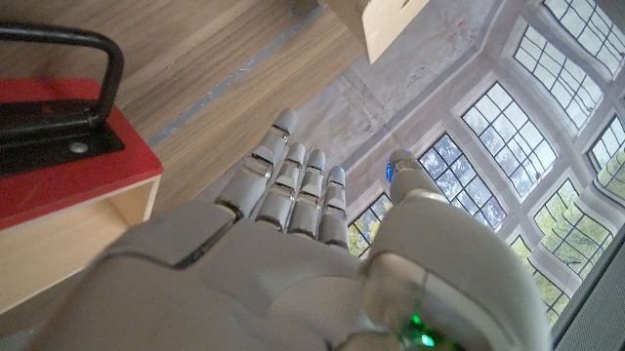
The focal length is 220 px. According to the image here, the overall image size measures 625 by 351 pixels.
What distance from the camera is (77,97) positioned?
0.16 meters

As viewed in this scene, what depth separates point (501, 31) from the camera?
0.65 metres

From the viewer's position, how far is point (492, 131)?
595mm

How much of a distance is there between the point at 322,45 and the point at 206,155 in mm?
284

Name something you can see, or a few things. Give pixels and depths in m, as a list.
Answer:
- wooden box (385, 19): 0.211 m
- red drawer (60, 170): 0.129 m
- tabletop (195, 79): 0.246 m

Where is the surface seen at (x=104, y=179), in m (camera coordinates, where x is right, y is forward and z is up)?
(-0.138, 0.141, 0.002)

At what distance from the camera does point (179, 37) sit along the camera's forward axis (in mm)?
197

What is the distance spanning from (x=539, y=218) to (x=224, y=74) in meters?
0.84

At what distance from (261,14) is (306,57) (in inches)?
6.08

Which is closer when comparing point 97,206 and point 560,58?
point 97,206

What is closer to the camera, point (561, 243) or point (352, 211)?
point (352, 211)

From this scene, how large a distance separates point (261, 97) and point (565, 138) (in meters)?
0.85

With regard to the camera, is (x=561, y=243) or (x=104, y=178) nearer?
(x=104, y=178)

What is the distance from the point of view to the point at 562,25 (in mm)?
683

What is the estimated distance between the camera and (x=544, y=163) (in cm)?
60.9

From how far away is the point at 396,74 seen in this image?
599mm

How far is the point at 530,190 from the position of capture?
0.60 metres

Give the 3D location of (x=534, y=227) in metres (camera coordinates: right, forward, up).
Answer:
(0.608, 0.604, -0.115)
